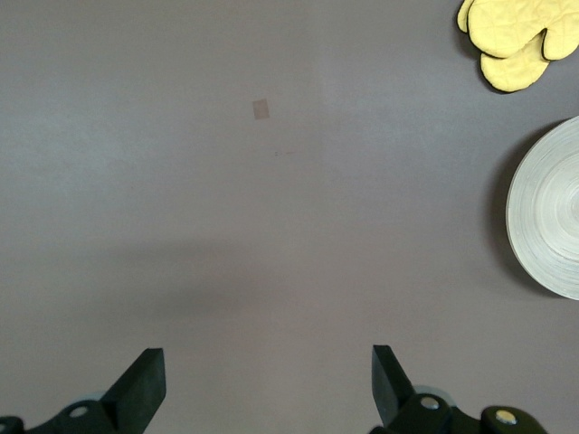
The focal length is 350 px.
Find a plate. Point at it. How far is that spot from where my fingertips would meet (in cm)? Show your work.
Where the fingertips would meet: at (270, 353), depth ≈ 16.4 cm
Plate: at (544, 193), depth ≈ 55.7 cm
Forward = object depth - fingertip depth = 55.7 - 16.4 = 39.3 cm
Right of the fingertips ≈ 41.4 cm
Down from the fingertips ≈ -10.6 cm
Total distance = √(forward² + right² + down²) = √(39.3² + 41.4² + (-10.6)²) = 58.1 cm
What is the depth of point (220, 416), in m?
0.636
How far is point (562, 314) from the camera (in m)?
0.598
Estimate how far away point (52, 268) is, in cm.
60.5
